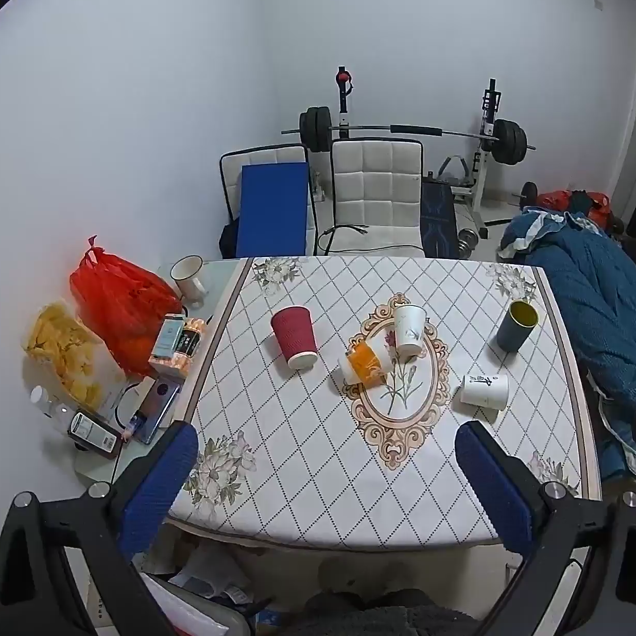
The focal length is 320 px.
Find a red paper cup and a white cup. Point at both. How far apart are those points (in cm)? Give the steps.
Red paper cup: at (292, 327), depth ~ 62.2 cm
White cup: at (409, 318), depth ~ 62.1 cm
Difference in the image plane ~ 23.6 cm
Depth difference = 62.2 - 62.1 = 0.1 cm
Straight-line distance = sqrt(difference in the image plane**2 + depth difference**2) = sqrt(23.6**2 + 0.1**2) = 23.6 cm
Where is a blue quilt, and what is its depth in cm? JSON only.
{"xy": [572, 251], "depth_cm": 129.6}
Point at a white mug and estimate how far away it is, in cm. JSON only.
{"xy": [183, 274], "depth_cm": 76.2}
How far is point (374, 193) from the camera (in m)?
1.30
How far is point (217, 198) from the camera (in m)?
1.26
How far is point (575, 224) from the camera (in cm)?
132.6
